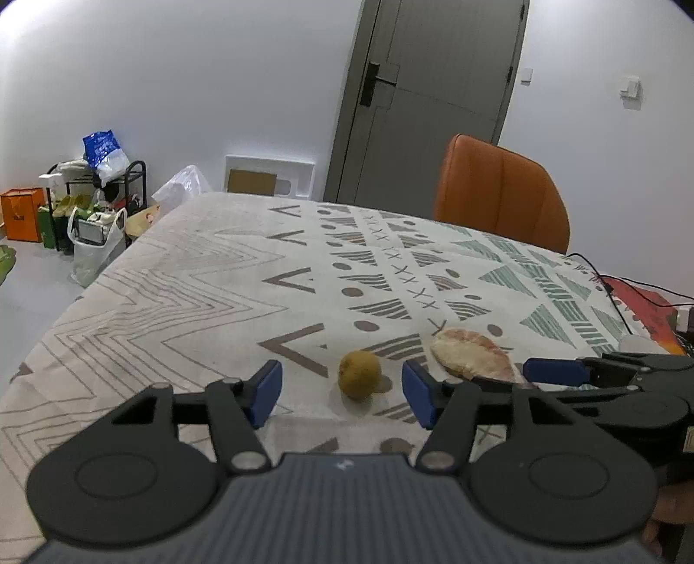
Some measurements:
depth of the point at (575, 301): 355 millimeters.
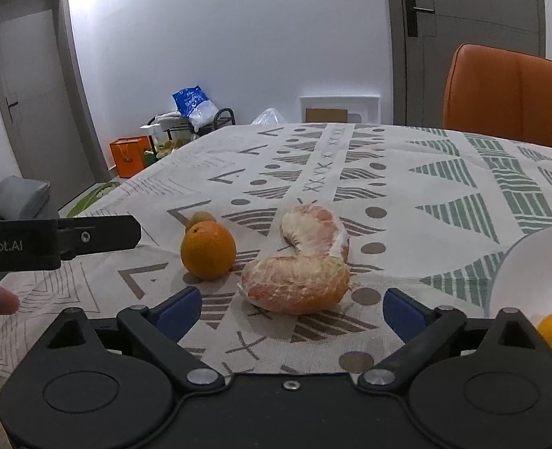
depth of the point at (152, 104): 2031 millimeters.
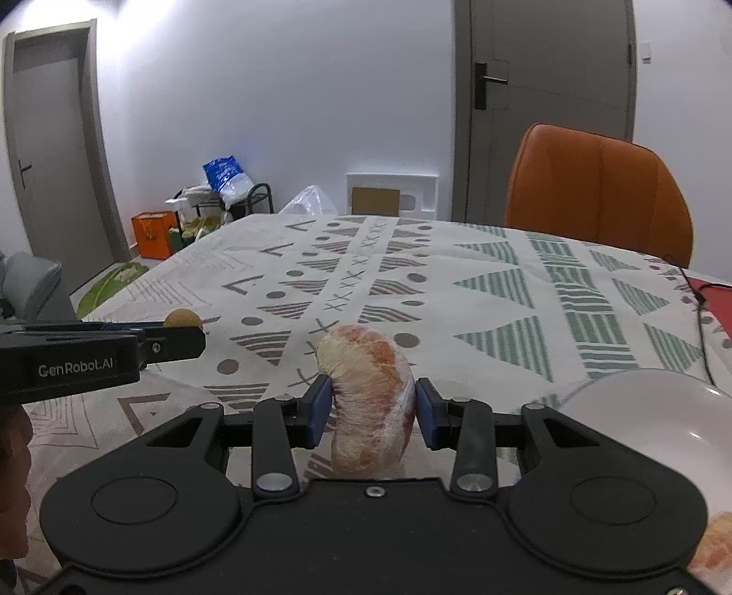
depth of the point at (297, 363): 232 millimeters.
